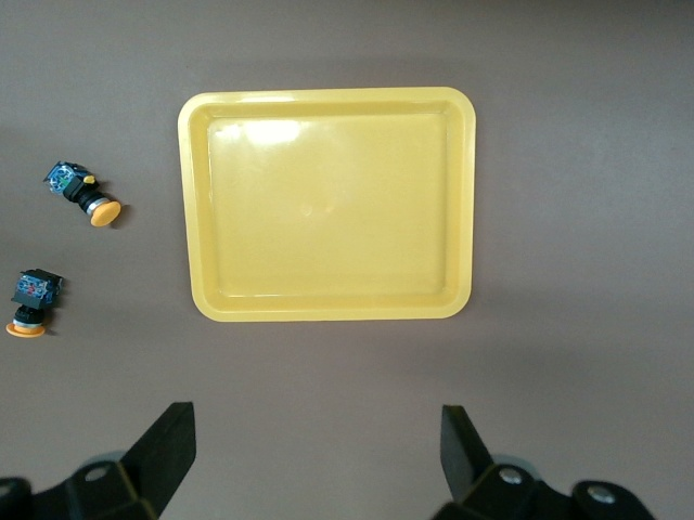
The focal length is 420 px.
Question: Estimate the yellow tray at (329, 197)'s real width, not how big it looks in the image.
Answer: 33.3 centimeters

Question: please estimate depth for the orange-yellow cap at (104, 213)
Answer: 48.9 centimeters

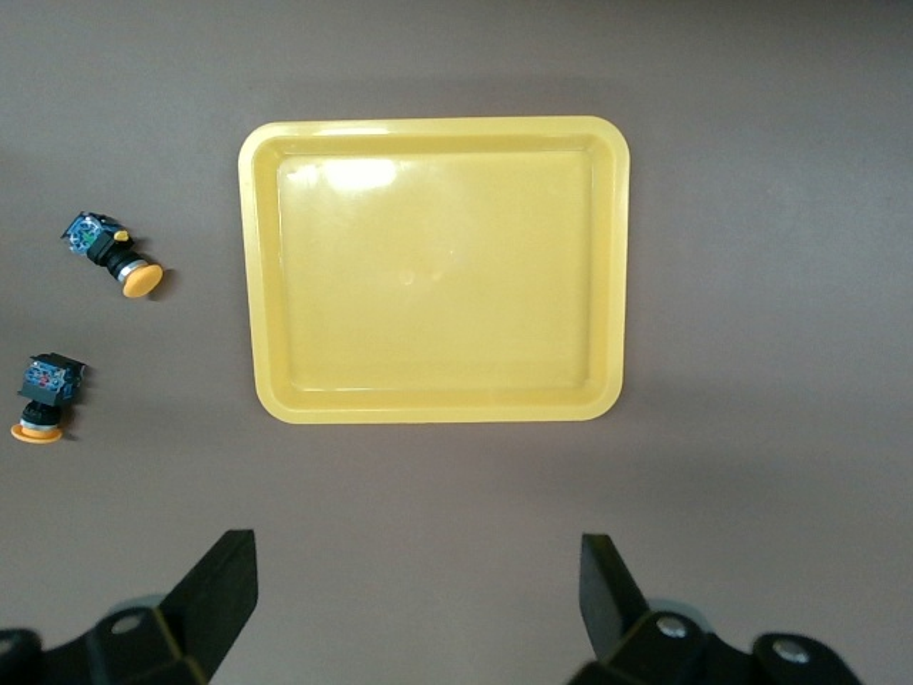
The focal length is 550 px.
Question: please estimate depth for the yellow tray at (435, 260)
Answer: 50.9 centimeters

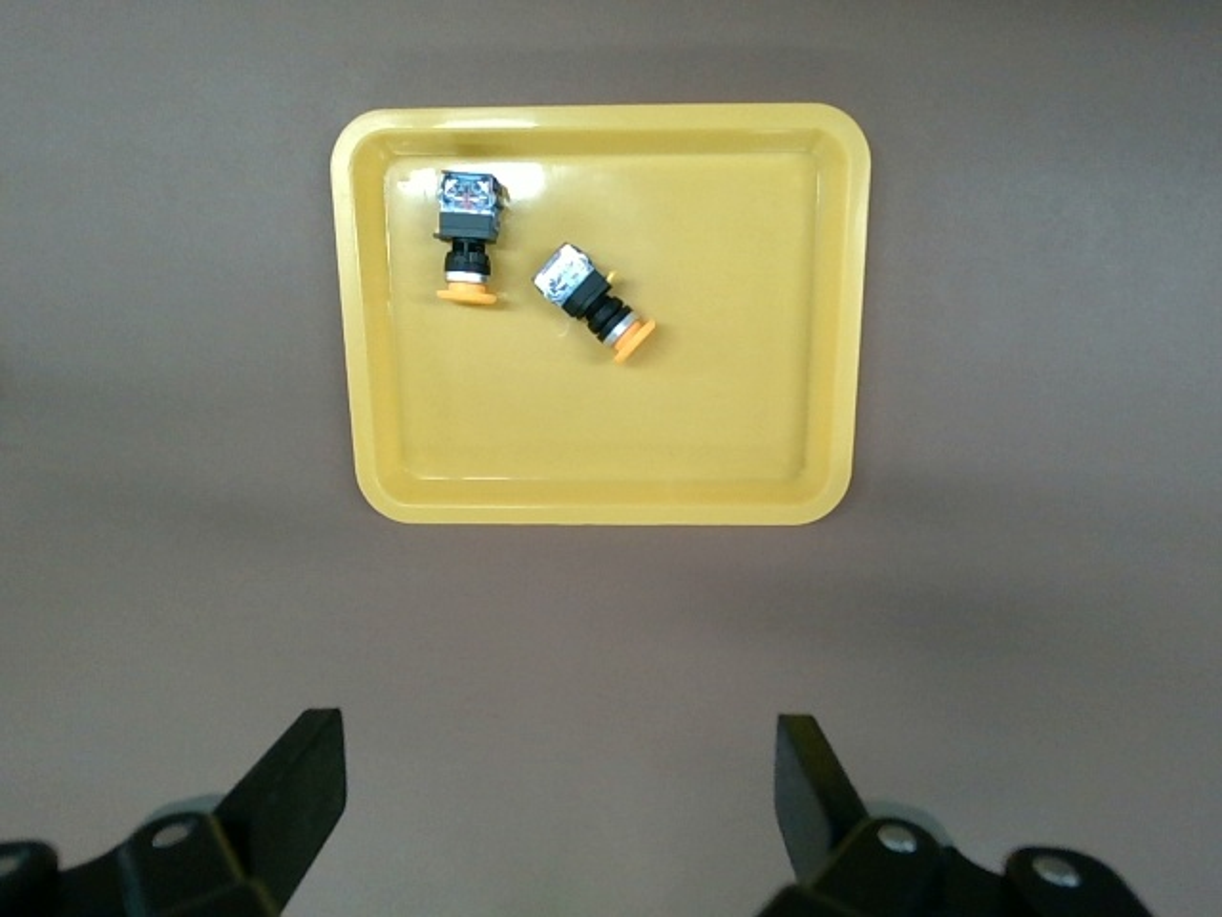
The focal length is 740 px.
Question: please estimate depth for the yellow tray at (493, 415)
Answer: 51.8 centimeters

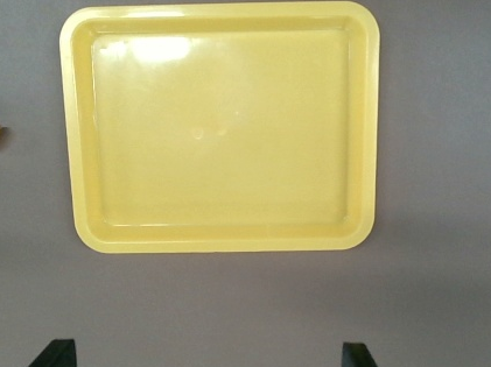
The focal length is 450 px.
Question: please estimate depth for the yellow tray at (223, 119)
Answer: 50.8 centimeters

